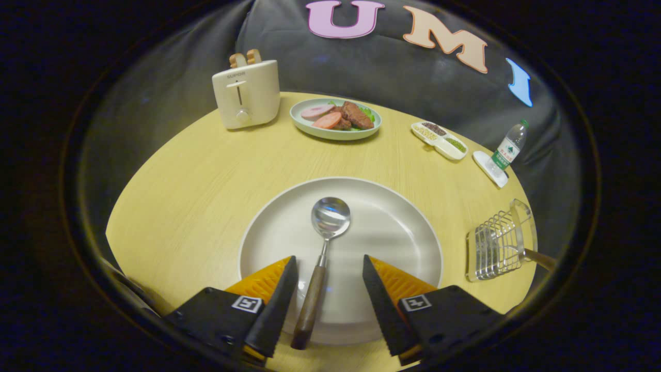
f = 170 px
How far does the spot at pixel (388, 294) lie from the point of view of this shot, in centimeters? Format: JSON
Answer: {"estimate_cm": 8.1}
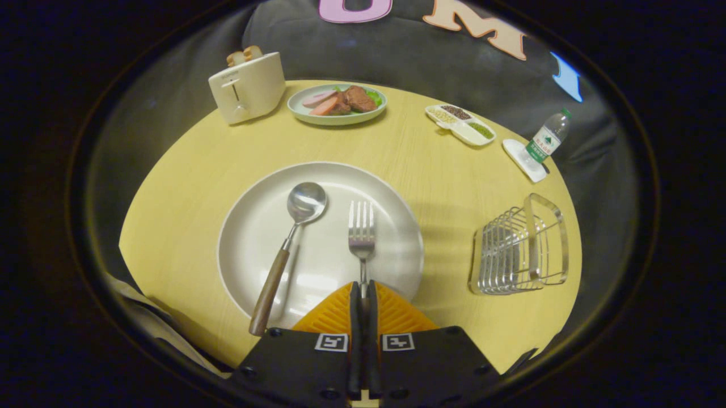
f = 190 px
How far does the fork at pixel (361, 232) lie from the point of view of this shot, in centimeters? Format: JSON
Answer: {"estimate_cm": 18.9}
